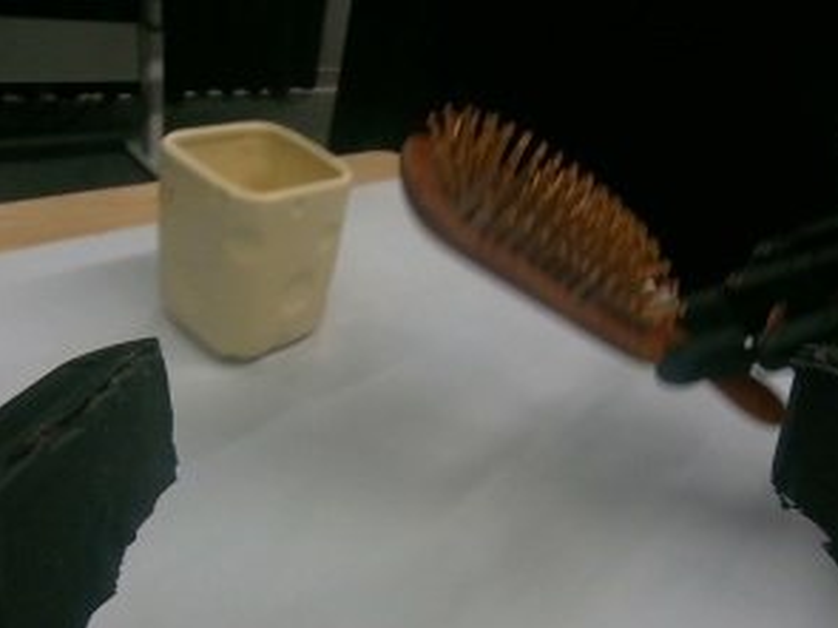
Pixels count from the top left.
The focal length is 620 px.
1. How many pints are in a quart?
Two pints
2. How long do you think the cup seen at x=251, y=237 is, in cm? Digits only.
13.8
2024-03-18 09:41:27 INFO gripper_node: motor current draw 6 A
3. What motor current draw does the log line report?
The log line reports a motor current draw of 6 A.
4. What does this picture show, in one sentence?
It shows a wooden-looking hairbrush held by dark gripper fingers over a white-covered table, with a pale yellow cup standing nearby.
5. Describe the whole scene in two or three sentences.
A pale yellow, square-topped cup stands on a table covered with a white sheet, and dark gripper fingers on the right hold a reddish-brown hairbrush with its bristles facing up. Dark jaws with ragged edges show at both sides of the view. The background is mostly black, with a grey metal frame at the upper left.
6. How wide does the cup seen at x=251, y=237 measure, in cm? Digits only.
9.9
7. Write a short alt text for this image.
A hairbrush held in dark gripper fingers beside a pale yellow cup on a white surface.
